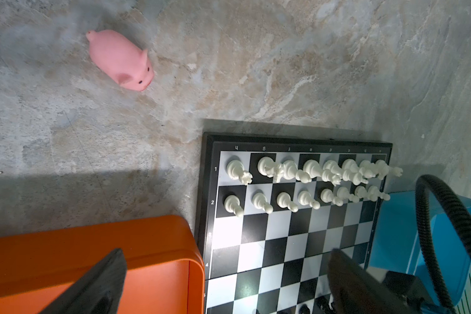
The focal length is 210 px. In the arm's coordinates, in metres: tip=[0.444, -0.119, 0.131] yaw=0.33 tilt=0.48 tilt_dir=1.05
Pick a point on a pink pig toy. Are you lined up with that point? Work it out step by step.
Pink pig toy: at (120, 60)
Spot straight below the gripper: (177, 174)
Gap right in the picture ≈ -0.042 m
Gap up in the picture ≈ 0.093 m
Picture right, in the arm's axes = (cos(yaw), sin(yaw)) = (cos(0.33), sin(0.33)) = (0.946, 0.324)
Picture up, in the arm's axes = (-sin(yaw), cos(yaw)) = (-0.324, 0.946)
Move = gap right * picture right + gap up * picture up = -0.042 * (0.946, 0.324) + 0.093 * (-0.324, 0.946) = (-0.070, 0.074) m
New position = tip + move = (0.444, -0.119) + (-0.070, 0.074) = (0.374, -0.045) m
Distance to move = sqrt((-0.070)^2 + 0.074^2) = 0.102 m
Lined up (within 0.02 m)? 0.102 >= 0.02, so no
